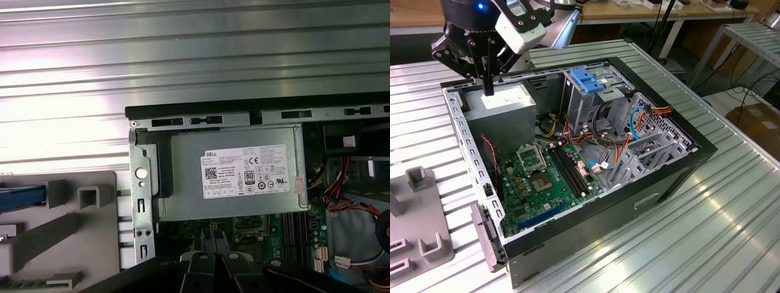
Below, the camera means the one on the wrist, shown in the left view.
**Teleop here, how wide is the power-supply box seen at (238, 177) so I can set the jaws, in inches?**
3.1 in

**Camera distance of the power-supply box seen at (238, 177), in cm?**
21.5 cm

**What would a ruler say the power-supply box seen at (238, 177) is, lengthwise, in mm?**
118 mm

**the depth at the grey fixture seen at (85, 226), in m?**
0.363 m

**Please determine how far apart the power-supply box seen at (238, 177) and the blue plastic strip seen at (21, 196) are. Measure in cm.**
25.7 cm

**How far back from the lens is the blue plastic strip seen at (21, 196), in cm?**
28.5 cm

